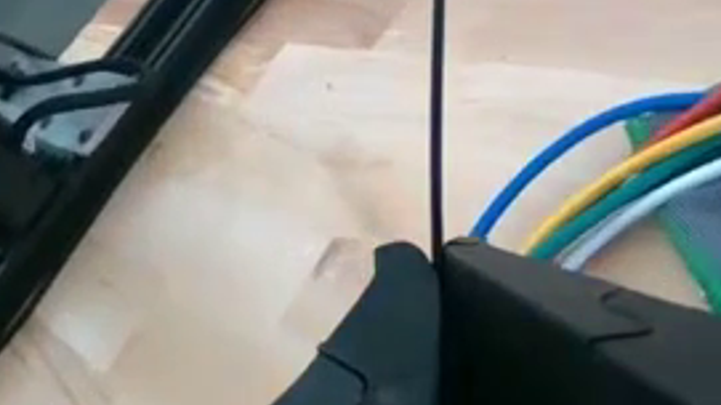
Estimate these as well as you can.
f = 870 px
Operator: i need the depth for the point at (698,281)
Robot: 23.5 cm
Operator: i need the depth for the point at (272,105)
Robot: 40.8 cm
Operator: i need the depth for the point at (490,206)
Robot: 28.1 cm
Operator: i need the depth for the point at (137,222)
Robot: 41.6 cm
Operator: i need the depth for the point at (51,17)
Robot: 315.9 cm
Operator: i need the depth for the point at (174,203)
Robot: 40.7 cm
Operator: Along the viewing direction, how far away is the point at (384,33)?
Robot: 39.1 cm
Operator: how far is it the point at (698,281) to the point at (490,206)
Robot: 7.0 cm
